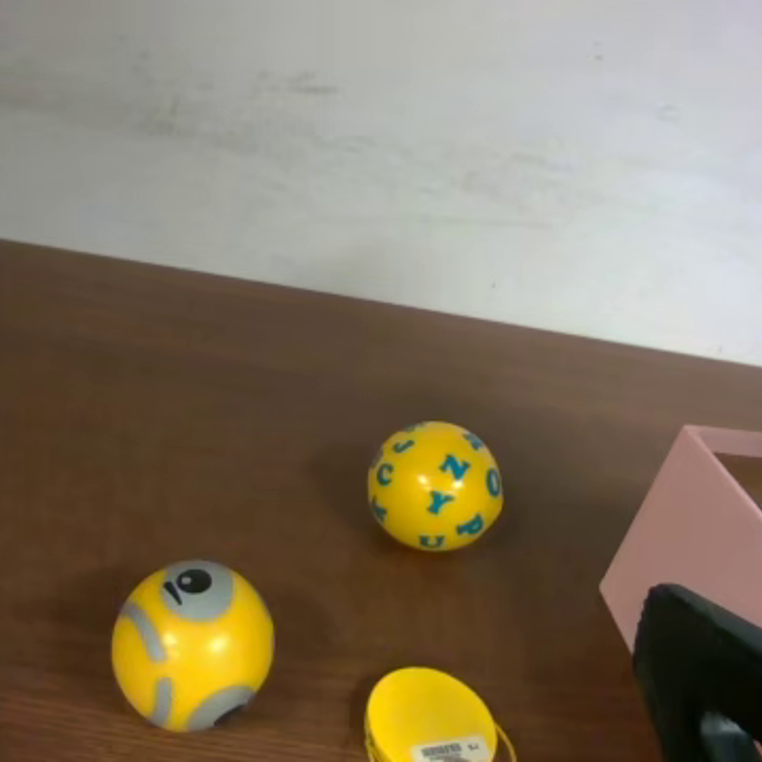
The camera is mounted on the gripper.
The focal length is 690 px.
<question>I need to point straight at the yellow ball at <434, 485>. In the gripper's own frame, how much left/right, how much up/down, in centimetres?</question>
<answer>Right 5.4 cm; down 11.1 cm.</answer>
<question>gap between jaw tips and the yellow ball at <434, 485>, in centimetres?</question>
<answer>23.0 cm.</answer>
